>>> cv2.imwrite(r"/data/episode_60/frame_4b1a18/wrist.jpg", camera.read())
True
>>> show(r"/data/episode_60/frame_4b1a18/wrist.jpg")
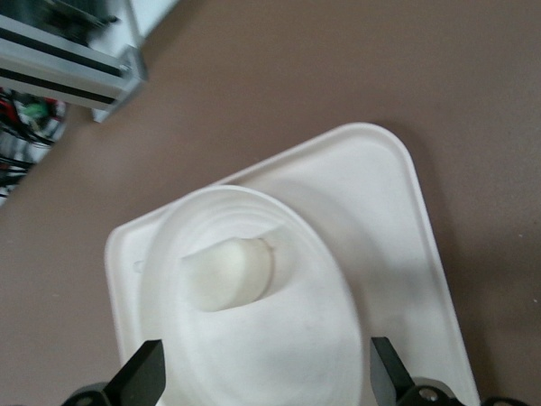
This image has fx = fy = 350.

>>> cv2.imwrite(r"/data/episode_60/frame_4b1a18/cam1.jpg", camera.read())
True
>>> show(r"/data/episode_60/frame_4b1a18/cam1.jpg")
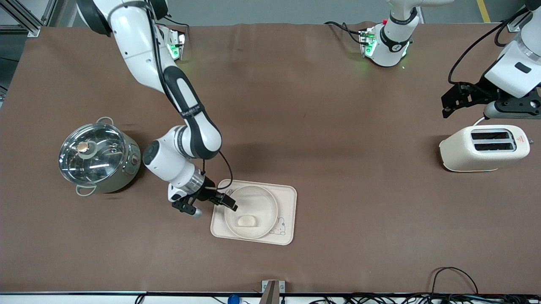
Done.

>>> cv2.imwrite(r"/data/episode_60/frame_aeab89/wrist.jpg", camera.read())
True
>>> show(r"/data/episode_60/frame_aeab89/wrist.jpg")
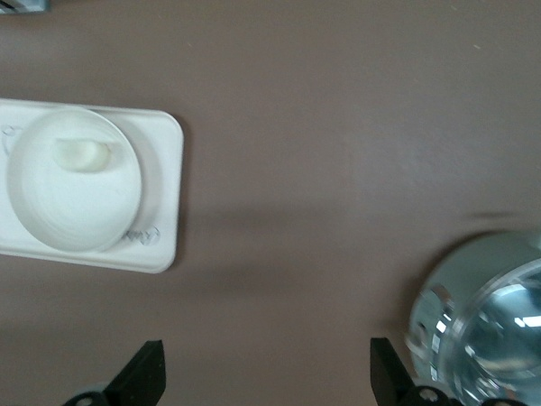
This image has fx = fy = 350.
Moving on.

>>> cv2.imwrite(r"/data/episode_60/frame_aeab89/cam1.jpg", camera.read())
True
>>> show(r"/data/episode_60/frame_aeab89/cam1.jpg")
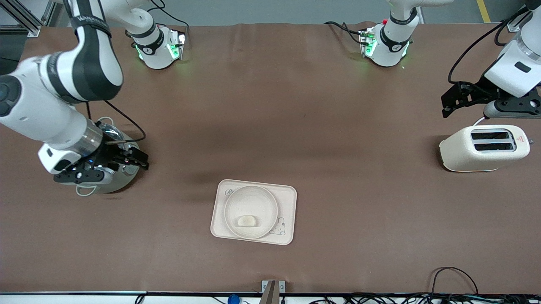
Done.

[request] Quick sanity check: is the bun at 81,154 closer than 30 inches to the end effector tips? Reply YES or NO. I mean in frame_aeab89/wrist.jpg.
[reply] YES
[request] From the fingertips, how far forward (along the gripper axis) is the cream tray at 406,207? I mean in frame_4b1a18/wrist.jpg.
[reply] 1.6 inches along the approach axis.
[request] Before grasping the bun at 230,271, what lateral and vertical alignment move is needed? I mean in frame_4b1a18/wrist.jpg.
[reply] Move 1.2 inches left and 0.5 inches up to align with the bun at 230,271.
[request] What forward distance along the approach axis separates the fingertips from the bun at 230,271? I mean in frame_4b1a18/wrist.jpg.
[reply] Estimated 3.2 inches.
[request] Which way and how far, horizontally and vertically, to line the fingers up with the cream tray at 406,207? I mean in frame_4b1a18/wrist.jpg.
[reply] That's 3.0 inches right and 2.4 inches up.
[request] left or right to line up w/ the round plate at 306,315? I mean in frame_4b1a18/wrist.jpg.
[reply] Right!
